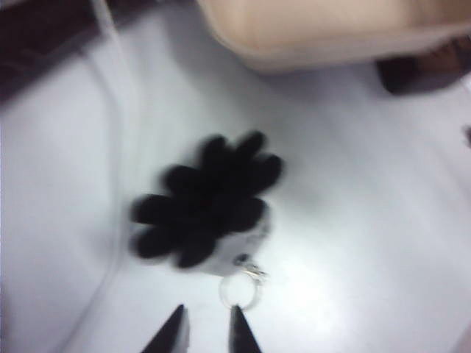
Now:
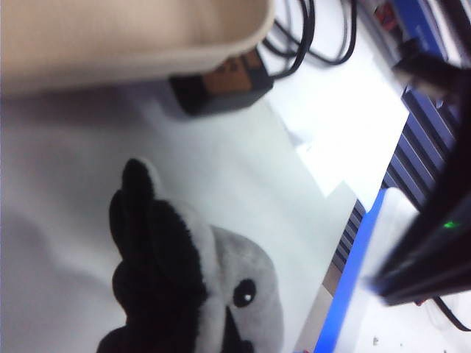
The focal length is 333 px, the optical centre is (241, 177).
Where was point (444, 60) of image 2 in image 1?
out of view
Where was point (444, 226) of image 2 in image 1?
out of view
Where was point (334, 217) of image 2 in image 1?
out of view
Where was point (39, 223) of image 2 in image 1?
hidden
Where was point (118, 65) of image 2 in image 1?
[360, 45]
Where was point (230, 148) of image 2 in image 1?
[422, 128]
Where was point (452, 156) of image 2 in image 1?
out of view
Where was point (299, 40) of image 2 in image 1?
out of view
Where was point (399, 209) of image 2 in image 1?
out of view
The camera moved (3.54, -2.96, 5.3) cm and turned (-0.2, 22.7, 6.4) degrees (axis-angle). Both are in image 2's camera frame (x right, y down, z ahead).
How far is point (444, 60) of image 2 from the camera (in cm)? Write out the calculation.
Same point in image 1: out of view, so can't triangulate
Depth ≈ 15.7 cm
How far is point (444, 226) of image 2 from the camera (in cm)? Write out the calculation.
Same point in image 1: out of view, so can't triangulate
Depth ≈ 10.9 cm
